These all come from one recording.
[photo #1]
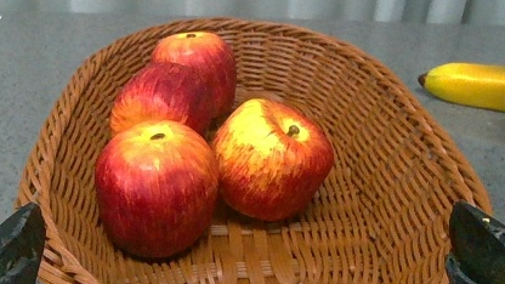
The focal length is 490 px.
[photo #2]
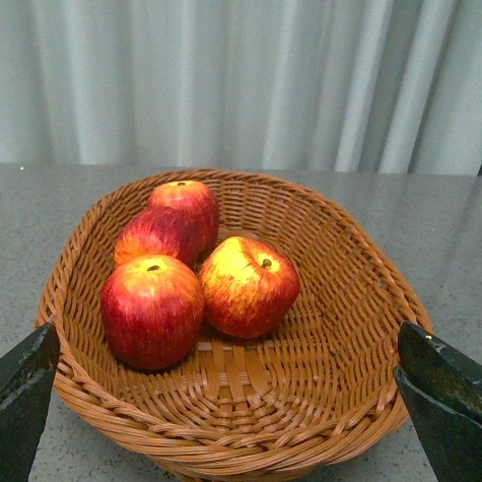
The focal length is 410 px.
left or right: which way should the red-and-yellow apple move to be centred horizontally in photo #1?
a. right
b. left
a. right
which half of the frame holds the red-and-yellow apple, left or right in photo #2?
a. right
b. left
b. left
